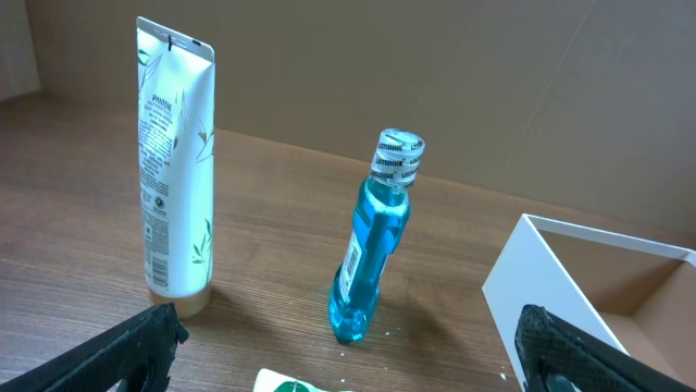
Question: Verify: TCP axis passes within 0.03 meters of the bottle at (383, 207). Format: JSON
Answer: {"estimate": false}

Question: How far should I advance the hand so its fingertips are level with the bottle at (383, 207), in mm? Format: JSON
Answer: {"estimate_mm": 140}

